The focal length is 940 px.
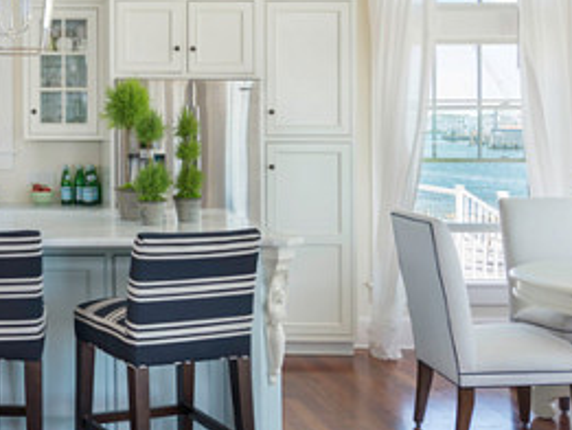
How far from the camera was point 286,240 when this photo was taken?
11.3 feet

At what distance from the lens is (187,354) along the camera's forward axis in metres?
3.06

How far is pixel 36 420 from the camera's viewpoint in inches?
120

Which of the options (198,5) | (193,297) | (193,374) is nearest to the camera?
(193,297)

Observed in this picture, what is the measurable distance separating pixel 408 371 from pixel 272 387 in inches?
81.5

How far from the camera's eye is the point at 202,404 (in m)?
3.80

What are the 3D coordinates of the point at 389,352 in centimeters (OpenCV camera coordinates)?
(58, 80, 576)

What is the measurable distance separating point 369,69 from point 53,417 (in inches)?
125

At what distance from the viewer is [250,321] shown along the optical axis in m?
3.19

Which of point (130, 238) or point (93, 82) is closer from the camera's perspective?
point (130, 238)

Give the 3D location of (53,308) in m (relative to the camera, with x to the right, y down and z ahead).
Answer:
(-0.91, 0.37, 3.65)

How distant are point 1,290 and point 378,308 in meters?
3.25

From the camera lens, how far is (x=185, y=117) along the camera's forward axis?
3503 millimetres

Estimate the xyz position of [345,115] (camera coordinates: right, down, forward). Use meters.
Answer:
(0.34, -0.60, 5.74)

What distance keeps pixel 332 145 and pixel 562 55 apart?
144cm

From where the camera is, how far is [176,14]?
18.1ft

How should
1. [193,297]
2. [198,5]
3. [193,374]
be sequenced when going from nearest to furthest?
[193,297] → [193,374] → [198,5]

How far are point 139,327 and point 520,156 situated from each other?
379 cm

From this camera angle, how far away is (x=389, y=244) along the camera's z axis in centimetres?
582

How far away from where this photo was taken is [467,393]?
401 cm

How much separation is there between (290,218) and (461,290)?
1895mm

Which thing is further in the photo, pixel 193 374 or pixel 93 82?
pixel 93 82

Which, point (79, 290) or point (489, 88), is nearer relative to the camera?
point (79, 290)
